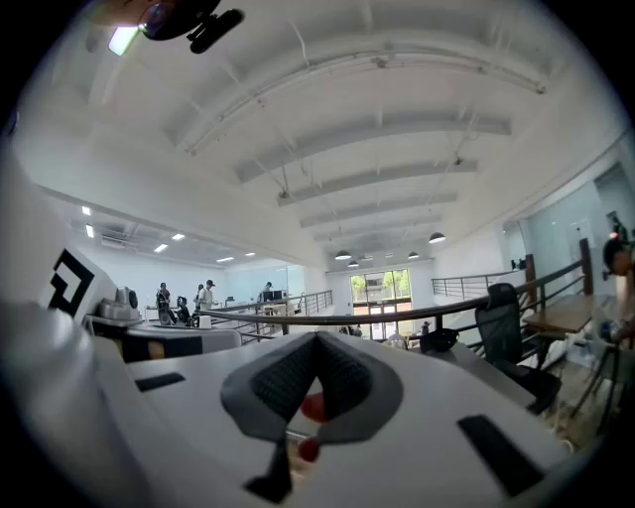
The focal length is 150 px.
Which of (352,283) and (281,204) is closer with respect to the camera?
(281,204)

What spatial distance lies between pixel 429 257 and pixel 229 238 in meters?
8.079

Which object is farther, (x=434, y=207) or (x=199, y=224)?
(x=434, y=207)

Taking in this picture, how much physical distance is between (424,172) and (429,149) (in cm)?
68.2

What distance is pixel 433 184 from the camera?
3.441 meters

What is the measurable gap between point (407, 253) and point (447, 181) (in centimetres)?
408.8

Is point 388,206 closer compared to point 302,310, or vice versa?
point 388,206

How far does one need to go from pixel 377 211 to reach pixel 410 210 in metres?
1.285

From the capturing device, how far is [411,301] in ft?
20.592

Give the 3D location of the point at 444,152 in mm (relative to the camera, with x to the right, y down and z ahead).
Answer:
(2726, -2258, 2304)

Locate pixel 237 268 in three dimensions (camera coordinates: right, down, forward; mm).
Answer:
(-3896, 623, 6597)

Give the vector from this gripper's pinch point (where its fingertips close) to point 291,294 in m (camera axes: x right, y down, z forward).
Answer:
(-1.139, 1.531, 5.811)

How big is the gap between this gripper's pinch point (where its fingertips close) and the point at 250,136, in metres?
2.878

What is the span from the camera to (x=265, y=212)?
3.720m

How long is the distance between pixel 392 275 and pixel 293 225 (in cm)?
515.9

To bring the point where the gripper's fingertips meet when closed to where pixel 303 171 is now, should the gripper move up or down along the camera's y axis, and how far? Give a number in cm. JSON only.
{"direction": "up", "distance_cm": 153.7}

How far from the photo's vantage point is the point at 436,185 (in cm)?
345.1

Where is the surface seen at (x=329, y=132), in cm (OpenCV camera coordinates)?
(17.4, -203.6, 206.1)

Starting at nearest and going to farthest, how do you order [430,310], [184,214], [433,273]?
[430,310], [184,214], [433,273]

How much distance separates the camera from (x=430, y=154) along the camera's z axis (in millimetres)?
2455

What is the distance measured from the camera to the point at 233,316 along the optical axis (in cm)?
160.7

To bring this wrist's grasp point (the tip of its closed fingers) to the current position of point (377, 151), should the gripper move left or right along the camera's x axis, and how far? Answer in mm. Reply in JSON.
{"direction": "right", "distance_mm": 1169}

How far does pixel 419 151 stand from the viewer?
7.989ft

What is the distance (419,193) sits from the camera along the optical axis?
13.098 feet

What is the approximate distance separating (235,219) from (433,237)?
5.257 meters

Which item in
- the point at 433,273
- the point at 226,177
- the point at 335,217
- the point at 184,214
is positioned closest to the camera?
the point at 184,214

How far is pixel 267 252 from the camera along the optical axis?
375.1cm
